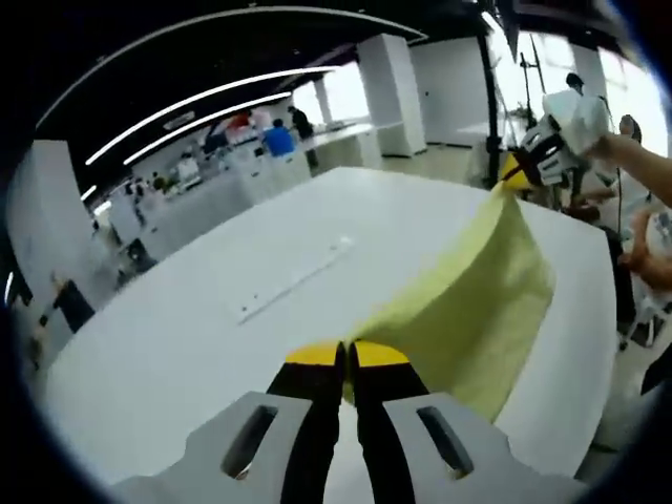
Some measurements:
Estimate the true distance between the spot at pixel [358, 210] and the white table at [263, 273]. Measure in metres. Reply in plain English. Taking depth into account, the spot at pixel [358, 210] and the white table at [263, 273] are 0.316 m apart.
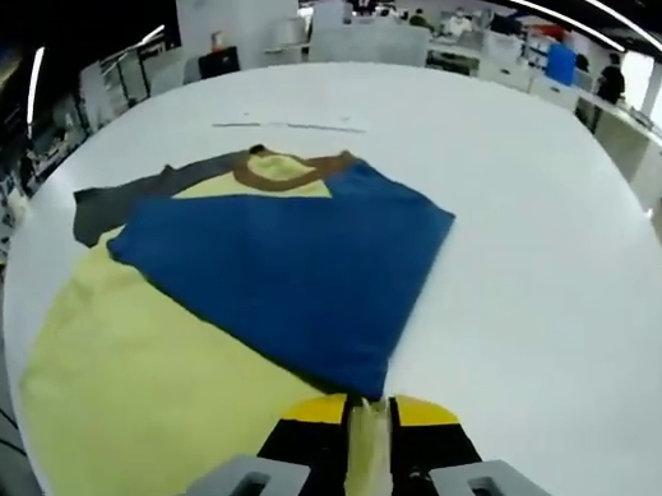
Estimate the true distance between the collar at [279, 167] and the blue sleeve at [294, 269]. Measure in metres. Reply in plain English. Taking depth into account, the collar at [279, 167] and the blue sleeve at [294, 269] are 0.140 m apart.
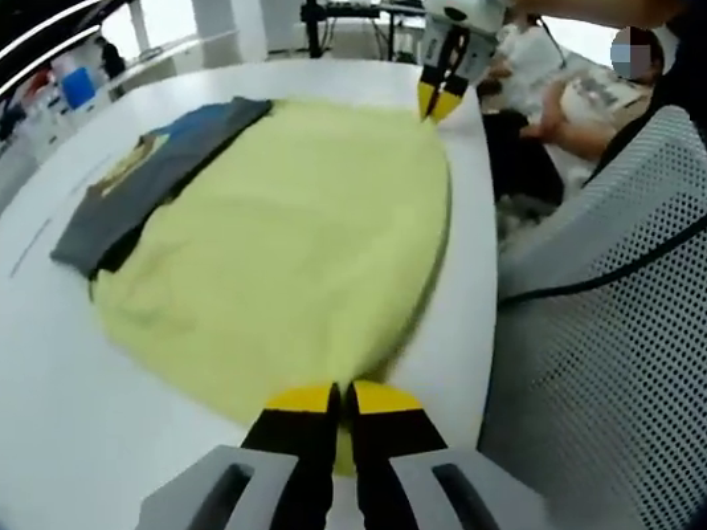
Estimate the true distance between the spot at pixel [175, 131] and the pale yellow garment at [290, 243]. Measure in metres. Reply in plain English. Taking depth into account, the spot at pixel [175, 131] and the pale yellow garment at [290, 243] are 0.305 m apart.
